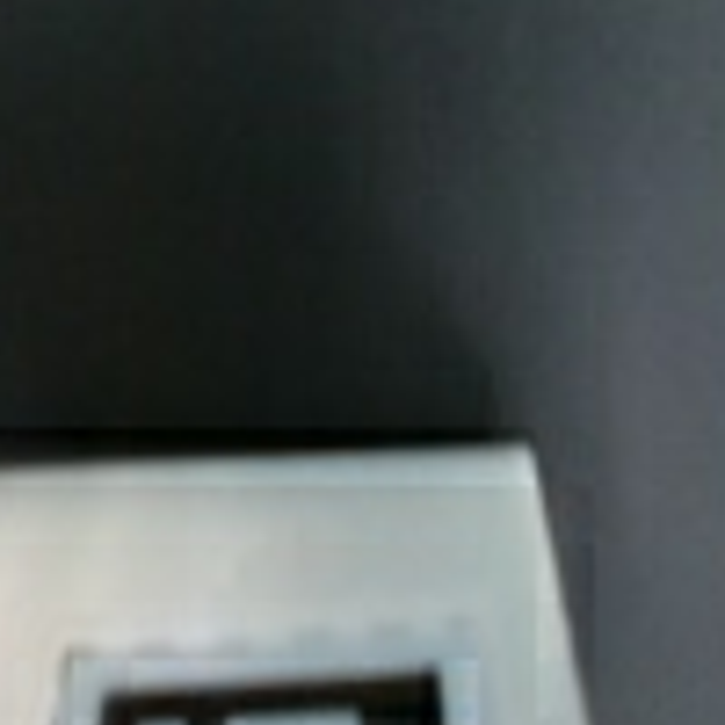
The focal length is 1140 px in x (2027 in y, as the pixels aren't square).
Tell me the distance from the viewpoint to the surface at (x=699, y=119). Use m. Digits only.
0.083
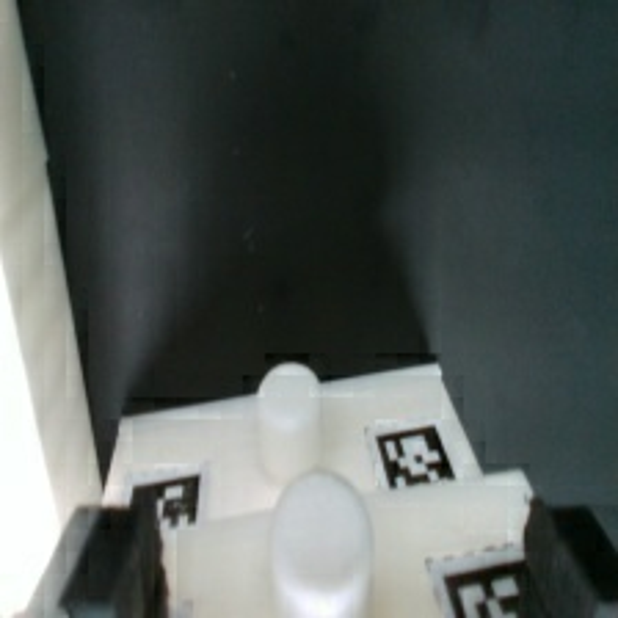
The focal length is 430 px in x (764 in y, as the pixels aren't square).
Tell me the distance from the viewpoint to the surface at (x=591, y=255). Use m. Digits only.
0.160
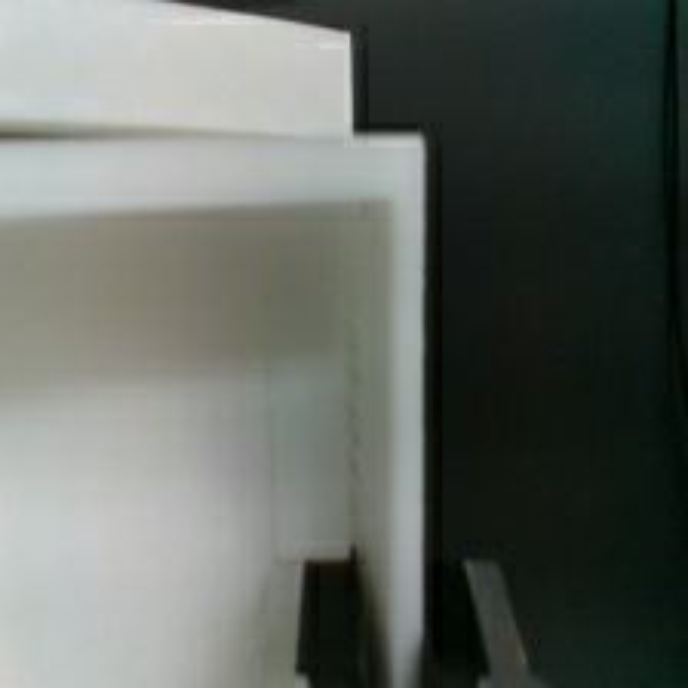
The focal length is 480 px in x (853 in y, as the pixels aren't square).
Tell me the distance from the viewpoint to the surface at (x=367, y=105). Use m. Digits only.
0.204
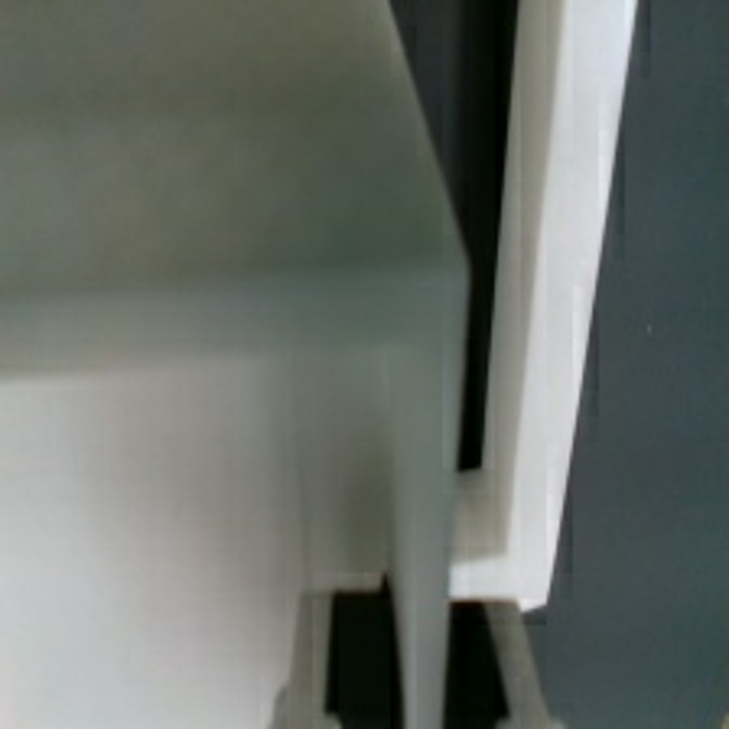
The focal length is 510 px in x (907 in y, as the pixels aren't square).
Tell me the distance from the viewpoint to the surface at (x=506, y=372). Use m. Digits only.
0.188
